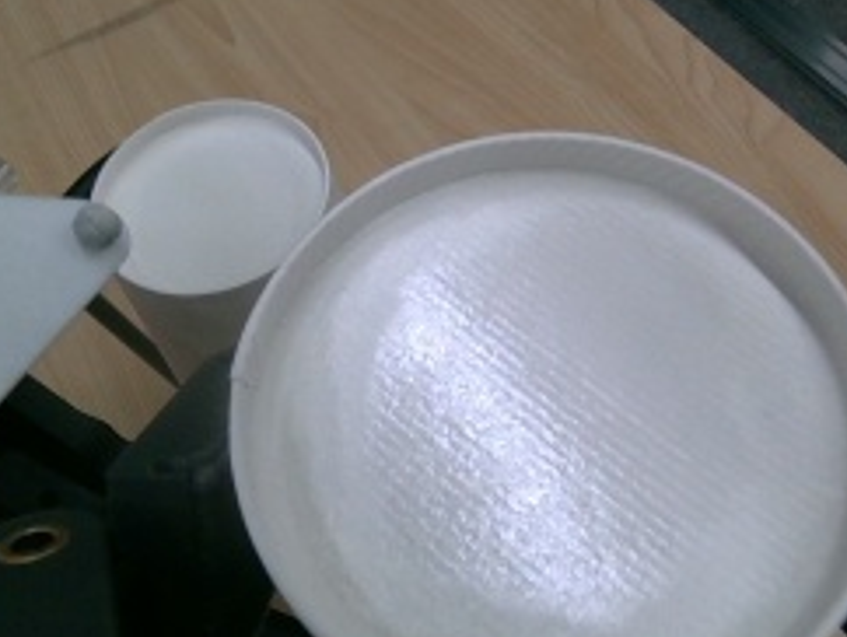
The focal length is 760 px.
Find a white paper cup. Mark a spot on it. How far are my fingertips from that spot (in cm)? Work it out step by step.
Where the fingertips would meet: at (527, 390), depth ≈ 11.2 cm
White paper cup: at (215, 180), depth ≈ 17.8 cm
Forward = object depth − fingertip depth = 17.8 − 11.2 = 6.6 cm
Right of the fingertips ≈ -6.8 cm
Down from the fingertips ≈ -4.5 cm
Distance = √(forward² + right² + down²) = √(6.6² + (-6.8)² + (-4.5)²) = 10.5 cm
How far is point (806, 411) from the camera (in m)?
0.08
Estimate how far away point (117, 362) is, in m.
0.32
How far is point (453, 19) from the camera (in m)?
0.40
